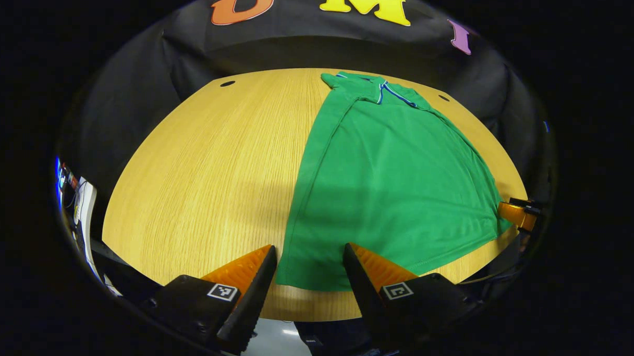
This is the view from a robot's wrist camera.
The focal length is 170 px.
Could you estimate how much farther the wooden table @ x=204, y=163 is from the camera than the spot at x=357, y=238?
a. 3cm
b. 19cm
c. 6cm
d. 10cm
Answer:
c
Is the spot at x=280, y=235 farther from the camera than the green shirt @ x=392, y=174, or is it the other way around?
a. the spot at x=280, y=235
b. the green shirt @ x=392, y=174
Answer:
b
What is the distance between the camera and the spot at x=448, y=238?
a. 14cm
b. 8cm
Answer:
a
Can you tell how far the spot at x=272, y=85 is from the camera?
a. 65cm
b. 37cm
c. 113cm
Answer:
b
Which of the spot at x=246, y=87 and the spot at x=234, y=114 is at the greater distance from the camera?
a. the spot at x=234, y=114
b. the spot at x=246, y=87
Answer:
b
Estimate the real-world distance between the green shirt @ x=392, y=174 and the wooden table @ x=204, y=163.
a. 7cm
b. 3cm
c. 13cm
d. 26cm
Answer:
d
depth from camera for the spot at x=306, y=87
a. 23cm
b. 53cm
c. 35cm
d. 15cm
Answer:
c
